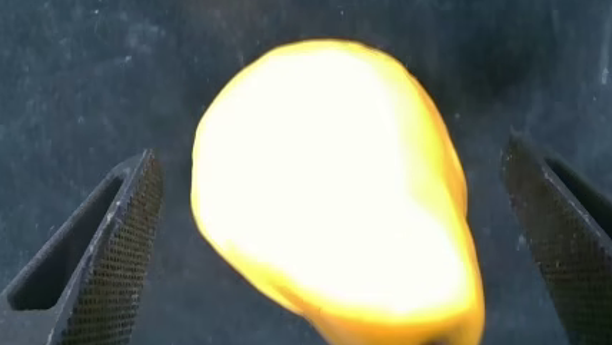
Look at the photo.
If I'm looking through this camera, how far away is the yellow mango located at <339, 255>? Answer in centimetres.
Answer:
approx. 7.9 centimetres
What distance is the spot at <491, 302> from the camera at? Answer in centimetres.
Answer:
approx. 17.6 centimetres
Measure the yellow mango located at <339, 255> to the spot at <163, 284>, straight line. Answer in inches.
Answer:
approx. 4.0 inches
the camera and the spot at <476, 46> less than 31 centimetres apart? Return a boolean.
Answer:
true
